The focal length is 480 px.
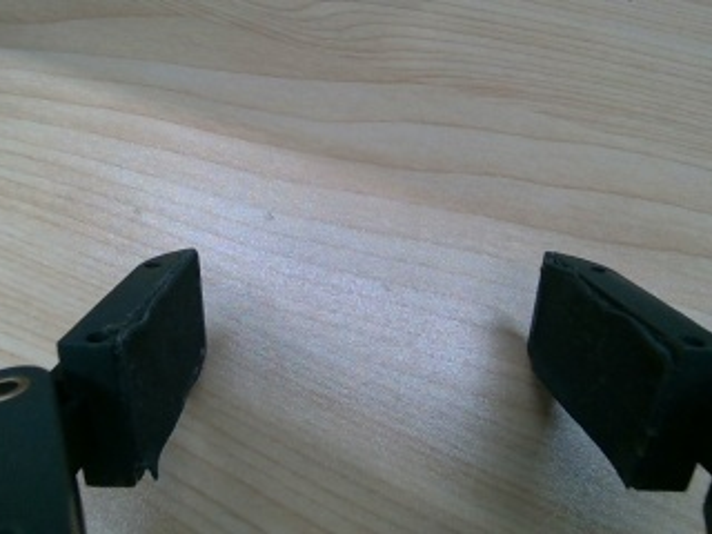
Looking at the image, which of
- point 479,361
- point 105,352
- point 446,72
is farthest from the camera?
point 446,72

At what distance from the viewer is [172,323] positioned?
0.08m

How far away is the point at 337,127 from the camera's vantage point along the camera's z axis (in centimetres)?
13.4

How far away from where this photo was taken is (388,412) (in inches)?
3.86

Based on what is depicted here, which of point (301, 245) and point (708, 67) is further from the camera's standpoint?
point (708, 67)

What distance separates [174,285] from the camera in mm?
78

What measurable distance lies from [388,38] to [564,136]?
6.2cm

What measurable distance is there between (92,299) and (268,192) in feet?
0.16

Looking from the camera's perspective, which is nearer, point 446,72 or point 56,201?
point 56,201

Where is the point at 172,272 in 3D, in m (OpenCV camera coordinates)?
(-0.031, 0.001, 0.079)

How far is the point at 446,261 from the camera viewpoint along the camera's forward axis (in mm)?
116

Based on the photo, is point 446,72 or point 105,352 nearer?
point 105,352

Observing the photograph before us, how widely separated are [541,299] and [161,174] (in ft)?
0.31

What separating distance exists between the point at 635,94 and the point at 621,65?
12 mm

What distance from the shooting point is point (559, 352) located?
8.6cm

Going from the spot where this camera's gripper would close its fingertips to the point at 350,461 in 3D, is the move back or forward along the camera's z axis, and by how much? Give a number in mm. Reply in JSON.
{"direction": "back", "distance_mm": 19}

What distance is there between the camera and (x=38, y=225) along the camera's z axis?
0.11 meters

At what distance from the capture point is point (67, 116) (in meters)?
0.13

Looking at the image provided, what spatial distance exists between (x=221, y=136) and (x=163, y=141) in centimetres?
1.6

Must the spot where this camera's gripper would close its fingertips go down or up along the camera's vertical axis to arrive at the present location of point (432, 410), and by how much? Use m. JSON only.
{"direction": "down", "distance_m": 0.021}

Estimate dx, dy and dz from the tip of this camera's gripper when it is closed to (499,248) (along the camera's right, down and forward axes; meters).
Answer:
(0.032, -0.013, 0.006)

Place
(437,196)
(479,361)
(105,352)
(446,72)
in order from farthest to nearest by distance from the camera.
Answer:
(446,72) > (437,196) > (479,361) > (105,352)

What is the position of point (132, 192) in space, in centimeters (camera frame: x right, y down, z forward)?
(-5.7, -1.9, 12.0)

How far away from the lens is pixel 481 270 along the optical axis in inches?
4.53

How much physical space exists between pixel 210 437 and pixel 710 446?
8.1cm

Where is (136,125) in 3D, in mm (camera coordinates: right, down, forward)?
(-61, -39, 131)

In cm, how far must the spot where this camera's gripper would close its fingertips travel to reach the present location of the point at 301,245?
2.1
